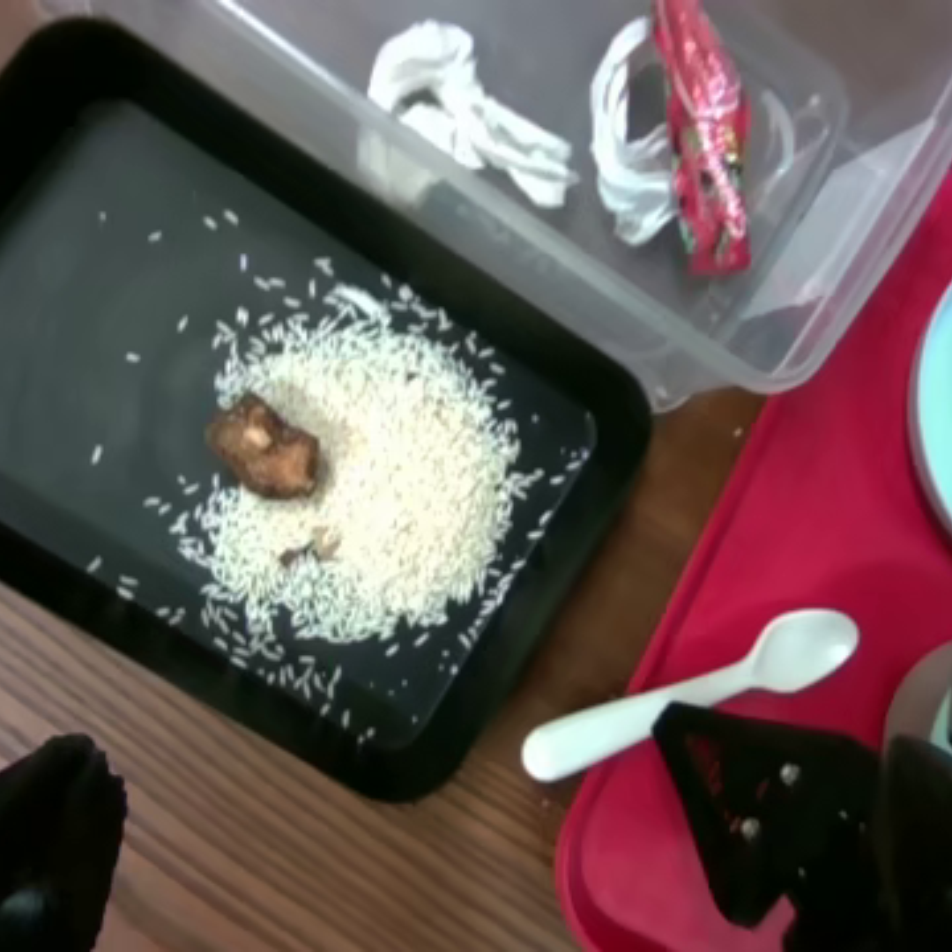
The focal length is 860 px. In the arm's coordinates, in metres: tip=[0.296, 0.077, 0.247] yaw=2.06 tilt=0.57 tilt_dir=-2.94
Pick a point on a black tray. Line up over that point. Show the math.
Black tray: at (59, 239)
Spot straight below the gripper: (380, 618)
Error right in the picture ≈ -0.129 m
Error up in the picture ≈ 0.146 m
Picture right, in the arm's axes = (cos(yaw), sin(yaw)) = (cos(2.06), sin(2.06)) = (-0.470, 0.883)
Picture up, in the arm's axes = (-sin(yaw), cos(yaw)) = (-0.883, -0.470)
Move = error right * picture right + error up * picture up = -0.129 * (-0.470, 0.883) + 0.146 * (-0.883, -0.470) = (-0.068, -0.183) m
Goal = tip + move = (0.296, 0.077) + (-0.068, -0.183) = (0.228, -0.106) m
Distance to move = sqrt((-0.068)^2 + (-0.183)^2) = 0.195 m
Already lined up (within 0.02 m)? 0.195 >= 0.02, so no
